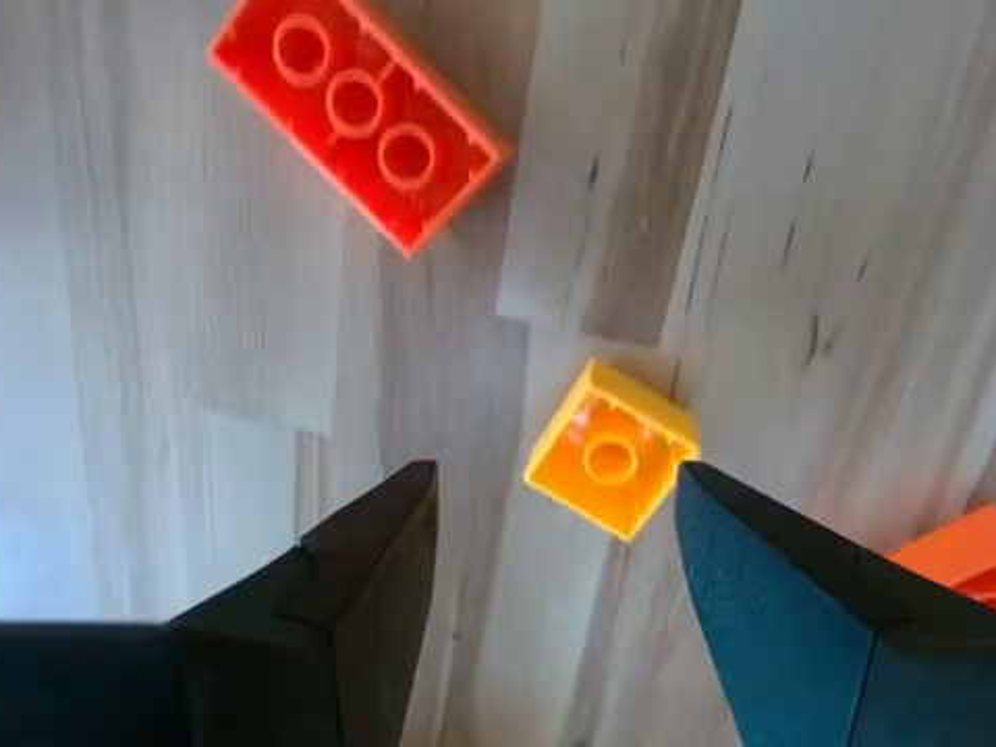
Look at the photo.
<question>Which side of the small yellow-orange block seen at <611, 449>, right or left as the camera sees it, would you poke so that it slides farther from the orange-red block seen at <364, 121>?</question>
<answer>Left.</answer>
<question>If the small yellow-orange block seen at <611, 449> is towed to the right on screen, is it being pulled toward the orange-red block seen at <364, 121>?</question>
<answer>No.</answer>
